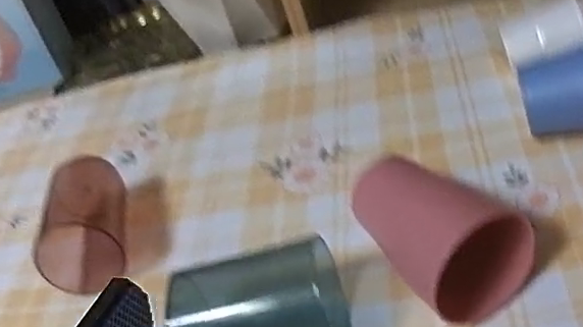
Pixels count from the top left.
> Going by the photo, to move the blue cup at <579, 91> to where the pink cup at <426, 224> is, would you go right or left?
left
> The small white cup at <550, 31>: which way does the pink cup at <426, 224> have to move to get there, right or left?
right
> Estimate the width of the pink cup at <426, 224>: is it below 38 millimetres? Answer yes or no.
no
